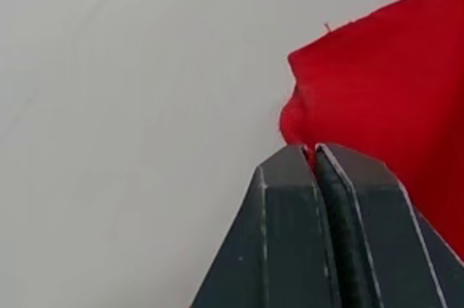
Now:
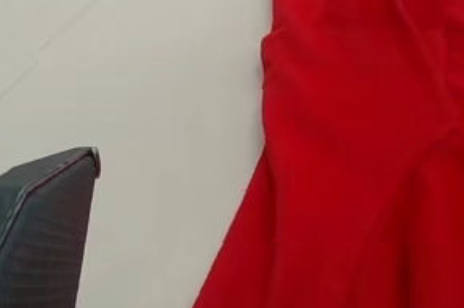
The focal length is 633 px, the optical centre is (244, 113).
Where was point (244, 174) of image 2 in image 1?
hidden
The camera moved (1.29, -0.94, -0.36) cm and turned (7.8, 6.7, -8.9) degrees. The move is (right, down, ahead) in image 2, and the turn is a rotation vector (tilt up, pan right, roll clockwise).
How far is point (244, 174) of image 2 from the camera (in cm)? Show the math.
Same point in image 1: hidden, so can't triangulate
Depth ≈ 23.7 cm
